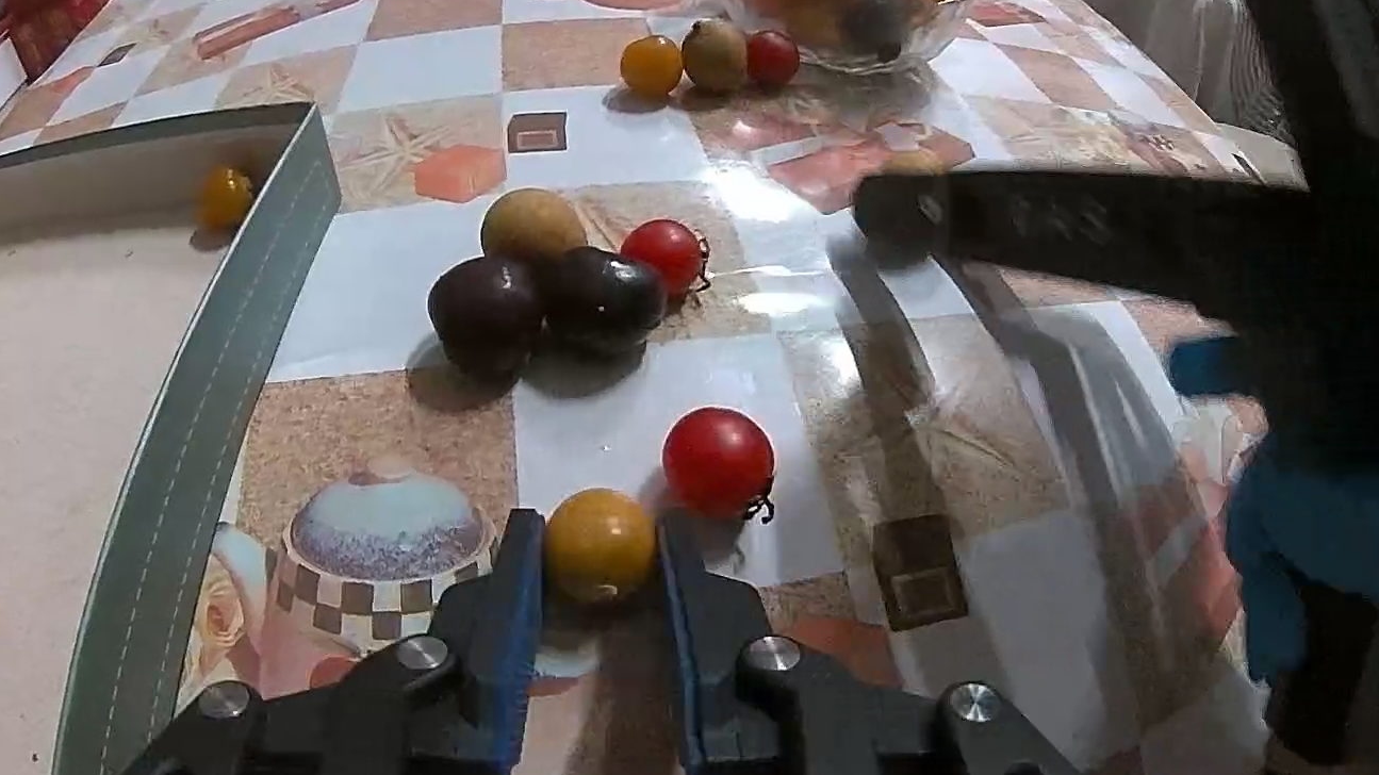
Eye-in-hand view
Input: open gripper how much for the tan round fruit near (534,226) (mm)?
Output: About 24mm across.
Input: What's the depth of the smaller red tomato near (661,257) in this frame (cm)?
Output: Maybe 16.0cm.
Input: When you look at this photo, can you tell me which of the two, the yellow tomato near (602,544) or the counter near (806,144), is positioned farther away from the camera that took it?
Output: The counter, by depth.
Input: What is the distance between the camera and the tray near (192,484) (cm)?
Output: It's about 11.7cm away.
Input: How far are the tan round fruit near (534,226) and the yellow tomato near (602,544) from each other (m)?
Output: It's about 0.080m.
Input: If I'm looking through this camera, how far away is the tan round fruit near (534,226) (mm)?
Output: 156mm from the camera.
